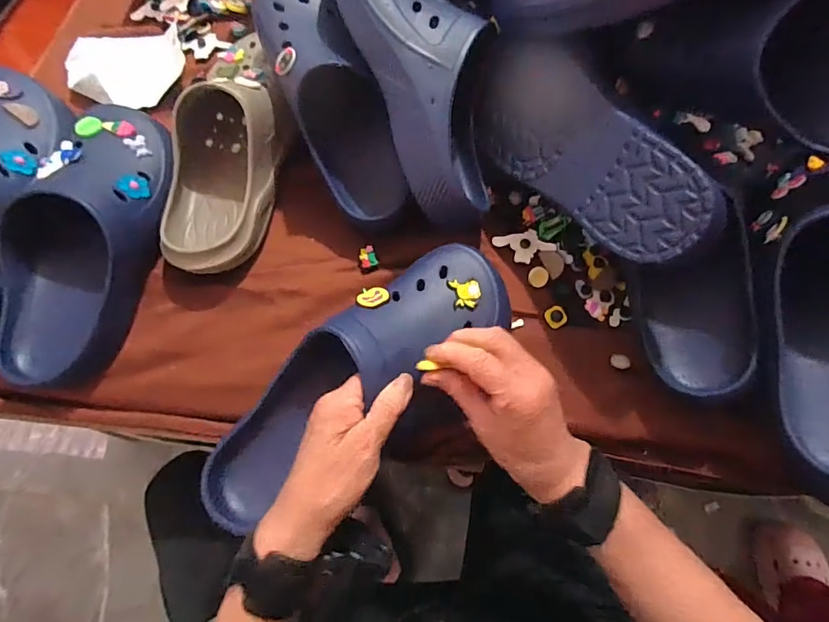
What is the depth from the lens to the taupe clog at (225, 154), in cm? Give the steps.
Opposite edges: (246, 34), (220, 273)
Physical span parallel to the image plane ≈ 24.2 cm
Apparent span = sqrt((246 - 220)^2 + (273 - 34)^2) = 240 px
Focal length ≈ 460 px
Distance from the camera = focal length * physical span / apparent span = 460 * 24.2 / 240 = 46.4 cm
